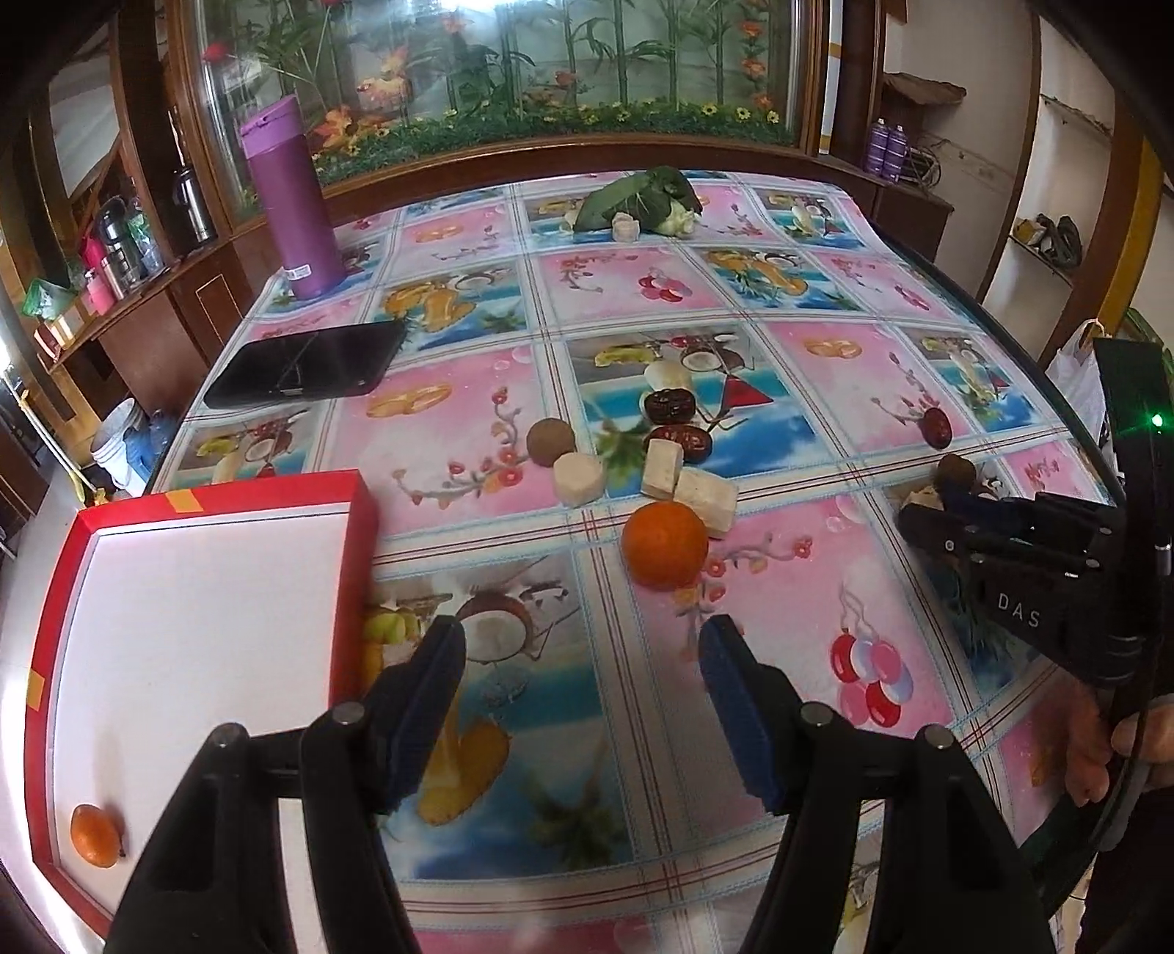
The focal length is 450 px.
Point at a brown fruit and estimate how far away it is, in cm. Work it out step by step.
Position in the image: (551, 441)
Edges: (529, 454), (571, 426)
Size in the image = sqrt((571 - 529)**2 + (454 - 426)**2) = 50 px
Actual size ~ 2.4 cm
Distance = focal length * actual size / size in the image = 450 * 2.4 / 50 = 21.6 cm
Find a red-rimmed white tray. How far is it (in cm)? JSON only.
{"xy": [353, 558], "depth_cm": 16.5}
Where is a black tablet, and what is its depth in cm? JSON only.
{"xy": [309, 365], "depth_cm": 26.9}
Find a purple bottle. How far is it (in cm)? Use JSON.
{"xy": [292, 202], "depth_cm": 28.8}
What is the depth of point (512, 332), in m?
0.287
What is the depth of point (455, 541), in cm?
19.5
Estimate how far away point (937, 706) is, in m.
0.133
